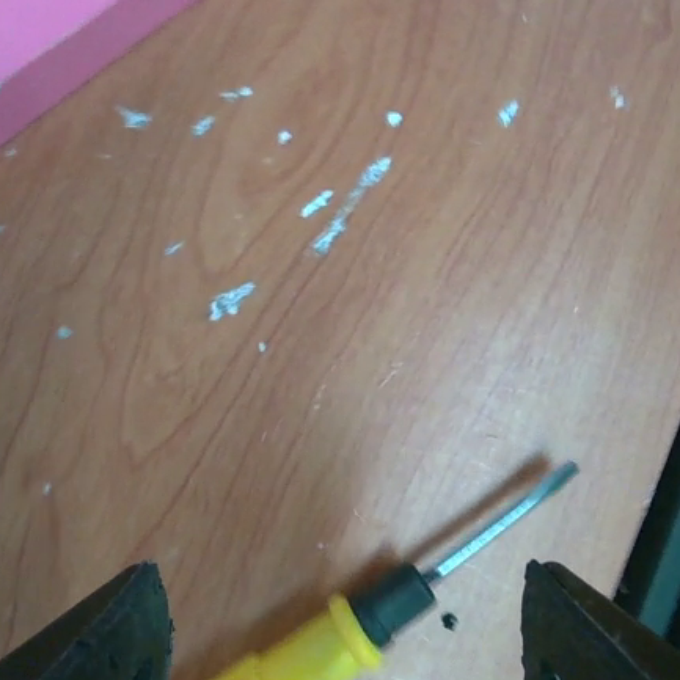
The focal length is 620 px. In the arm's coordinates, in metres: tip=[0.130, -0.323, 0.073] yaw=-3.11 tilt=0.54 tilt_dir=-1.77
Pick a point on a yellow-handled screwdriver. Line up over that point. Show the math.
Yellow-handled screwdriver: at (310, 660)
Where the gripper would land: (311, 537)
Gap right in the image ≈ -0.001 m
Gap up in the image ≈ -0.029 m
Image right, in the arm's axes = (cos(yaw), sin(yaw)) = (cos(-3.11), sin(-3.11)) = (-1.000, -0.032)
Image up, in the arm's axes = (-sin(yaw), cos(yaw)) = (0.032, -1.000)
Move = gap right * image right + gap up * image up = -0.001 * (-1.000, -0.032) + (-0.029) * (0.032, -1.000) = (0.000, 0.029) m
New position = tip + move = (0.130, -0.323) + (0.000, 0.029) = (0.130, -0.294) m
Length of the move = sqrt(0.000^2 + 0.029^2) = 0.029 m
Lined up before moving (within 0.02 m)? 0.029 >= 0.02, so no
